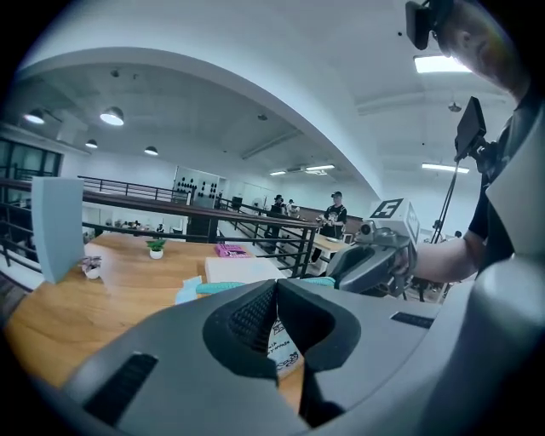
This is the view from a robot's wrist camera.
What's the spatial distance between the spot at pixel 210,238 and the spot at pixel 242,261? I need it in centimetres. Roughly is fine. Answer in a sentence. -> Measured point to point, the spot at pixel 210,238 and the spot at pixel 242,261 are 50 centimetres apart.
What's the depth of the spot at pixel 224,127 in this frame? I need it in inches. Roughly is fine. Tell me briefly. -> The spot at pixel 224,127 sits 144 inches from the camera.
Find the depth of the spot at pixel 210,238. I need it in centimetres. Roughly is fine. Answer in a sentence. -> From the lens, the spot at pixel 210,238 is about 95 centimetres away.
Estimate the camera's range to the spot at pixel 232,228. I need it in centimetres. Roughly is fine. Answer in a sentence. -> In this image, the depth of the spot at pixel 232,228 is roughly 422 centimetres.
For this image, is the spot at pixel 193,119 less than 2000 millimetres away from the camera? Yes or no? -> no
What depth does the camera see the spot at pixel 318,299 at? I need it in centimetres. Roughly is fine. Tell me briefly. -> The spot at pixel 318,299 sits 7 centimetres from the camera.
